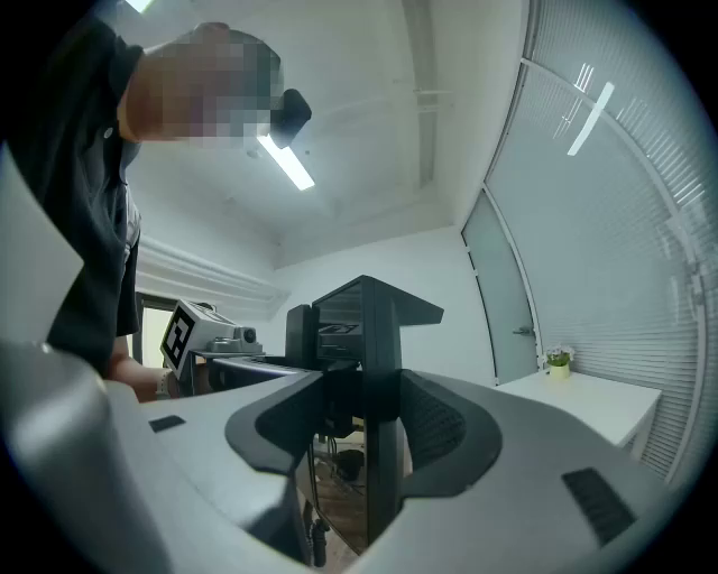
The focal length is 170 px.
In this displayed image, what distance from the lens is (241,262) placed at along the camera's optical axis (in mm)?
2400

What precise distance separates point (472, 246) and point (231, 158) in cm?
337.6

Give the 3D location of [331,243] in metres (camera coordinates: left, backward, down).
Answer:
(0.487, -2.865, -0.723)

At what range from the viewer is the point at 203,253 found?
178.9cm

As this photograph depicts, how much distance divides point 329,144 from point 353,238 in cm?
145.7

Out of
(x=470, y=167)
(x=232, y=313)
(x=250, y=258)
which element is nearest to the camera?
(x=470, y=167)

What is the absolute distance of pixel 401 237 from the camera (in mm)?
2516

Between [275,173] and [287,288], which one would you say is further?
[287,288]

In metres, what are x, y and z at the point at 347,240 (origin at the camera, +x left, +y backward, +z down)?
(0.209, -2.788, -0.758)

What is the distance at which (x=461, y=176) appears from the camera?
5.407ft

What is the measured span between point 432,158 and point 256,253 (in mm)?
3380

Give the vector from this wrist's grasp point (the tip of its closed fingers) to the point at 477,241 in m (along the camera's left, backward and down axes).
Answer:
(-1.436, -1.674, -0.586)

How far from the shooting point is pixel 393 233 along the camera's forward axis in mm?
2578

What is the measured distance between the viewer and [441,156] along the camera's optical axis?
196.4 centimetres

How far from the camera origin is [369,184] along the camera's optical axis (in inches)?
103.92

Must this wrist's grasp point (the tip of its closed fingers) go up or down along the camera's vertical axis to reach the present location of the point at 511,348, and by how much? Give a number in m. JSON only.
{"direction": "down", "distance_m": 0.587}

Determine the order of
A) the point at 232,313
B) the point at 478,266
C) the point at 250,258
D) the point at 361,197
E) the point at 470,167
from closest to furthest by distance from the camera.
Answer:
the point at 470,167 → the point at 478,266 → the point at 232,313 → the point at 250,258 → the point at 361,197

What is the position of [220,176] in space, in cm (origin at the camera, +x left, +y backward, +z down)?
(196.5, -173.7, -154.1)

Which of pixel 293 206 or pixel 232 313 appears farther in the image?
pixel 293 206

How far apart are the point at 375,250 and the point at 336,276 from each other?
738mm

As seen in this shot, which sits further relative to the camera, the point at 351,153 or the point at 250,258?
the point at 250,258

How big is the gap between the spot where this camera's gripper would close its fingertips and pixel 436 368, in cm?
232.6

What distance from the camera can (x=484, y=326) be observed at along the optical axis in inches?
73.41

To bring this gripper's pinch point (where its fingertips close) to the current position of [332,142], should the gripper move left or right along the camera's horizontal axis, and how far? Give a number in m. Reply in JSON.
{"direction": "left", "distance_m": 0.347}

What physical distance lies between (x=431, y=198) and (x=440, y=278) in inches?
56.47

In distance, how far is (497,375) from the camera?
63.54 inches

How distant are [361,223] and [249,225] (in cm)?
198.4
